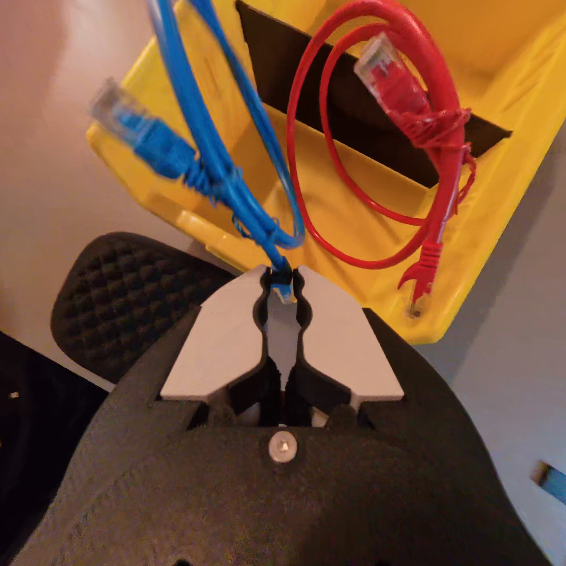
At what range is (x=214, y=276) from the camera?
0.679ft

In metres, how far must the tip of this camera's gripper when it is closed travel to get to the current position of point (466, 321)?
0.175

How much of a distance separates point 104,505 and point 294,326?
0.582 ft

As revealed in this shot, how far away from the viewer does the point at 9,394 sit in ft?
0.767

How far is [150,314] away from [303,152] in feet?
0.670

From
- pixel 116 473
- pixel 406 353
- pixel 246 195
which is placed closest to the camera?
pixel 116 473

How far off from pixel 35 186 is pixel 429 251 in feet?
1.180

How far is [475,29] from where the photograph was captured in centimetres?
20.7

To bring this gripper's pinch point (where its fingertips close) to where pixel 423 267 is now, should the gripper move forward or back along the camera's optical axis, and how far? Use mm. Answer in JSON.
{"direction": "back", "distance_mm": 35}

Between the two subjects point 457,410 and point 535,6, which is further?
point 535,6

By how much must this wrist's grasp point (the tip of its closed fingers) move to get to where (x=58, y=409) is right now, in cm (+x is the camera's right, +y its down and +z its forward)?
(-23.7, 14.2, 10.6)

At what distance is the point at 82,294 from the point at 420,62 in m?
0.274

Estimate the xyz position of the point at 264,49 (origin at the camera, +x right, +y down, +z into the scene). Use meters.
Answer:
(-0.014, -0.176, 0.179)

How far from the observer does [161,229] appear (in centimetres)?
23.2

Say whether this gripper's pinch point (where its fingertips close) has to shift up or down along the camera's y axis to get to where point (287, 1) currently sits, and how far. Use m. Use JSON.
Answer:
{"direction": "up", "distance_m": 0.226}

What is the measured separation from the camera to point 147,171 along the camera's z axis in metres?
0.168

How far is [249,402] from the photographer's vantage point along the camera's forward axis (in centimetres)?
7.4

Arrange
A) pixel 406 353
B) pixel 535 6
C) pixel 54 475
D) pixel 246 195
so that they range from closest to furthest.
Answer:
pixel 406 353, pixel 246 195, pixel 535 6, pixel 54 475

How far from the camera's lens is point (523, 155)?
12.2 centimetres

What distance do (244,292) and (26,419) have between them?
0.985ft

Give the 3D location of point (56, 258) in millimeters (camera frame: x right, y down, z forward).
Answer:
(-224, -25, 235)

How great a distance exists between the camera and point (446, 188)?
0.098 m

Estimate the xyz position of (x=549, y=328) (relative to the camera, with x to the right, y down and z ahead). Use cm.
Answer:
(22.4, 3.9, 20.0)

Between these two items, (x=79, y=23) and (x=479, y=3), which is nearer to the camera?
(x=479, y=3)

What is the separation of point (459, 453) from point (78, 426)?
0.357 meters

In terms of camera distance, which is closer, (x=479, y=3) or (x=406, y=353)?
(x=406, y=353)

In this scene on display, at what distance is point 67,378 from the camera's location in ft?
0.839
